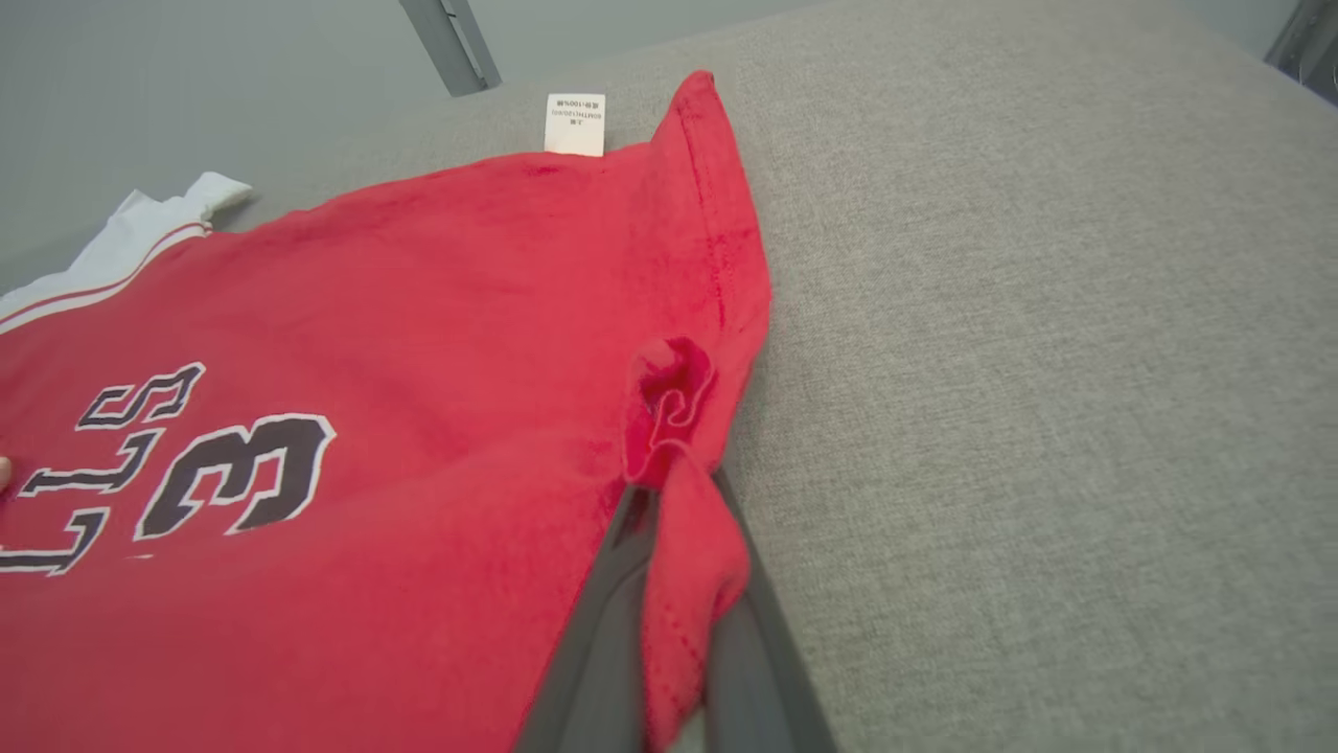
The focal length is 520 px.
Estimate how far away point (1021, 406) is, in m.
0.14
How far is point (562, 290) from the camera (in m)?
0.17
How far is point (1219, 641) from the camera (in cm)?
10.4
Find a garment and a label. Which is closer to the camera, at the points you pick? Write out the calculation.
Garment: at (331, 432), depth: about 15.2 cm
Label: at (573, 127), depth: about 21.7 cm
Compare the depths: 15.2 < 21.7
Closer: garment
